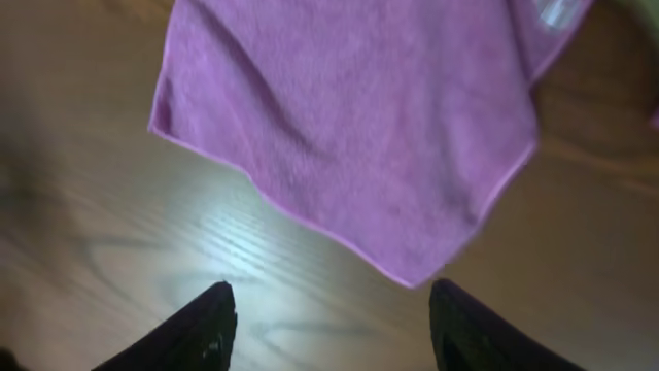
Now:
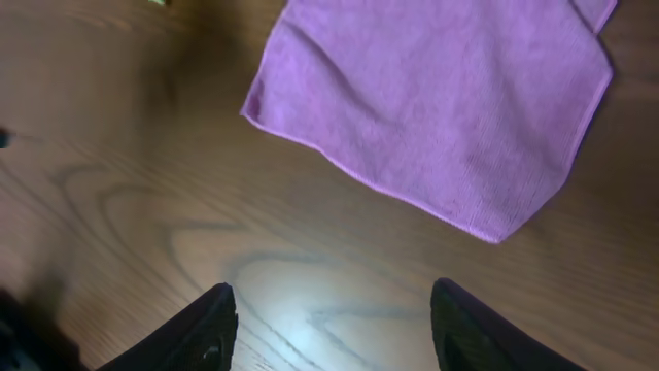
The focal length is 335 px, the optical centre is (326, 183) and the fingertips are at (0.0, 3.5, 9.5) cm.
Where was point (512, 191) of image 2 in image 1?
[433, 246]
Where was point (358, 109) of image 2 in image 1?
[288, 140]
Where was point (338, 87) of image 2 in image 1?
[263, 108]
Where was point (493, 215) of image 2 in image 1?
[413, 268]
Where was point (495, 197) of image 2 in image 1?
[418, 252]
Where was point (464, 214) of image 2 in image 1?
[389, 263]
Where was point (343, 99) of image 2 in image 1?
[270, 128]
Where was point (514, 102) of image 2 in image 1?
[447, 152]
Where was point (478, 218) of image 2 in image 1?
[400, 270]
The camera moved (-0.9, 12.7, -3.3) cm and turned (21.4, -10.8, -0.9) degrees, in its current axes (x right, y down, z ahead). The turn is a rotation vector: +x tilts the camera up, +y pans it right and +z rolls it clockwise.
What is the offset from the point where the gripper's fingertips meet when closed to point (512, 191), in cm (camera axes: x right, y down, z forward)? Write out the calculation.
Match in image 1: (433, 246)
Lens distortion: small
Corrected for the turn = (433, 246) rotated by (-21.4, 10.8, 0.9) degrees = (532, 410)
Shift in y = 410 − 191 = 219 px
Pixels from centre = 410 − 183 = 227 px
Depth = (focal length × move down − pixels from centre × move ahead) ÷ shift = (335 × 12.7 − 227 × (-3.3)) ÷ 219 = (4254.5 − (-749.1)) ÷ 219 = 5003.6 ÷ 219 = 22.8 cm
Right of the camera = (x − centre x) × depth ÷ focal length = (512 − 326) × 22.8 ÷ 335 = 12.7 cm
Down from the camera = (y − centre y) × depth ÷ focal length = (191 − 183) × 22.8 ÷ 335 = 0.5 cm
From the fingertips = (right, down, depth) − fingertips = (12.7, 0.5, 22.8) − (0.0, 3.5, 9.5) = (12.7, -3.0, 13.3) cm
Between the fingers? no
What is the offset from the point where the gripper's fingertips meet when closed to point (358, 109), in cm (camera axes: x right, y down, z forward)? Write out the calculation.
Match in image 1: (288, 140)
Lens distortion: small
Corrected for the turn = (288, 140) rotated by (-21.4, 10.8, 0.9) degrees = (352, 267)
Shift in y = 267 − 109 = 158 px
Pixels from centre = 267 − 183 = 84 px
Depth = (focal length × move down − pixels from centre × move ahead) ÷ shift = (335 × 12.7 − 84 × (-3.3)) ÷ 158 = (4254.5 − (-277.2)) ÷ 158 = 4531.7 ÷ 158 = 28.7 cm
Right of the camera = (x − centre x) × depth ÷ focal length = (358 − 326) × 28.7 ÷ 335 = 2.7 cm
Down from the camera = (y − centre y) × depth ÷ focal length = (109 − 183) × 28.7 ÷ 335 = -6.3 cm
From the fingertips = (right, down, depth) − fingertips = (2.7, -6.3, 28.7) − (0.0, 3.5, 9.5) = (2.7, -9.8, 19.2) cm
Between the fingers? no
